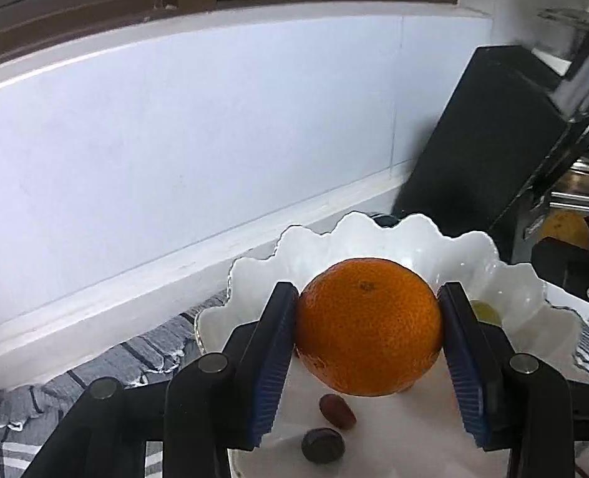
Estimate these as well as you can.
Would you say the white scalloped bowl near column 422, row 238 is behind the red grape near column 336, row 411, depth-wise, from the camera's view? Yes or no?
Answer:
yes
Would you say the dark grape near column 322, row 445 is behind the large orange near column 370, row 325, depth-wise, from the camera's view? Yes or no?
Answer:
yes
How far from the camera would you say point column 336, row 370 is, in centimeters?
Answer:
10.3 centimeters
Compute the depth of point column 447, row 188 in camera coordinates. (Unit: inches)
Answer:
14.0 inches
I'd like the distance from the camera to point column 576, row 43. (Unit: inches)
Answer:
12.2 inches
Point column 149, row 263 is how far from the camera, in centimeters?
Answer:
33.7 centimeters
